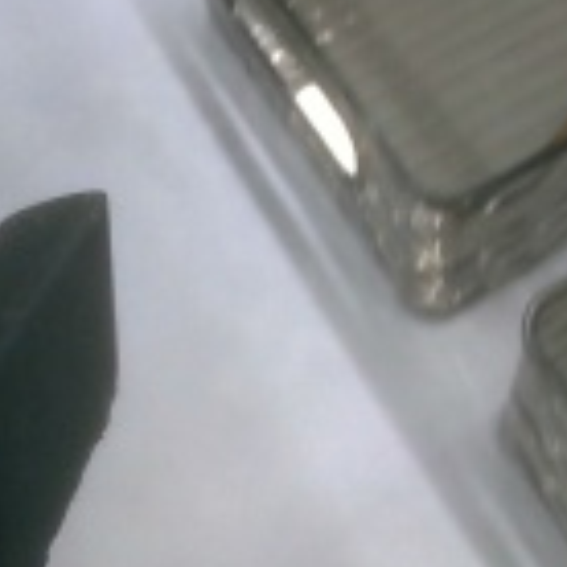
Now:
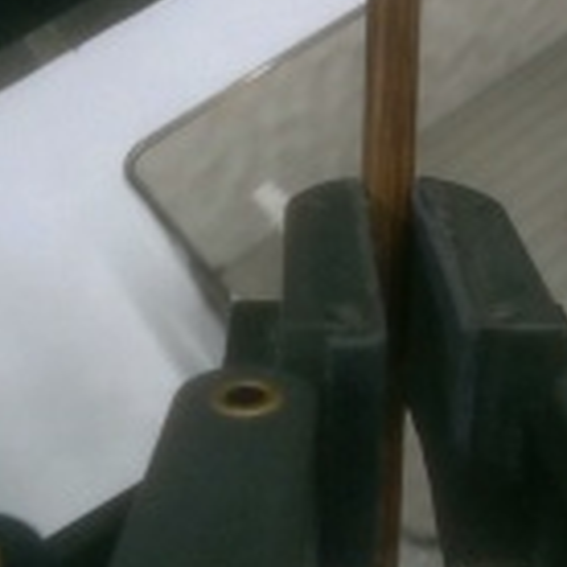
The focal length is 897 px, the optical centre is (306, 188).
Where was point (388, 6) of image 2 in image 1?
moved
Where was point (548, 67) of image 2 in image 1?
out of view
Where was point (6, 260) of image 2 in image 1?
out of view
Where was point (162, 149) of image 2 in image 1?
out of view
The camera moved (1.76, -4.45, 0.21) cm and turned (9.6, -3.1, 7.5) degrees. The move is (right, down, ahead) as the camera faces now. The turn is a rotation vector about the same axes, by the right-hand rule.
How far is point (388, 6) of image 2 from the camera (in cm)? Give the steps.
Match in image 1: it moved, so can't triangulate
Estimated depth ≈ 8.6 cm
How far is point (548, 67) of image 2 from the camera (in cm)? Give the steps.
Match in image 1: out of view, so can't triangulate
Estimated depth ≈ 36.7 cm
